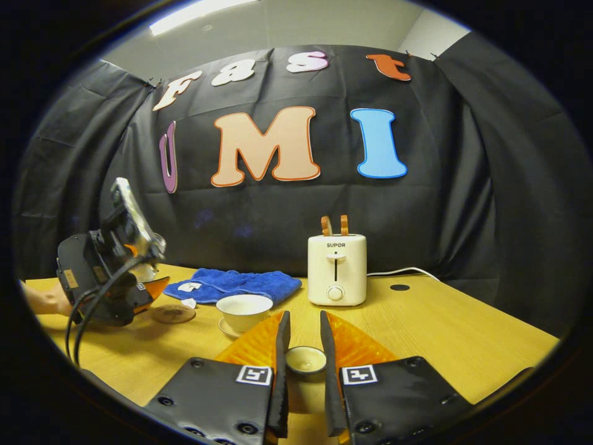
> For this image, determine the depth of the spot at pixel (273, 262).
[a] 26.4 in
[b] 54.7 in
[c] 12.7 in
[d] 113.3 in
a
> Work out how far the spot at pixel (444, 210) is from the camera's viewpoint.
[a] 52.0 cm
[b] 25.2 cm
a
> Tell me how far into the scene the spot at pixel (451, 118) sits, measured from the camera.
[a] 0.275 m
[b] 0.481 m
b
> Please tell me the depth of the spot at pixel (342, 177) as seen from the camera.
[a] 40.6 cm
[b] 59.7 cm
b
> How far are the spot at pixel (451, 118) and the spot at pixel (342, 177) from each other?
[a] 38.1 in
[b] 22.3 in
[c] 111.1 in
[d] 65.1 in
b
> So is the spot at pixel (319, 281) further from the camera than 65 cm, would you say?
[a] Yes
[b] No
b
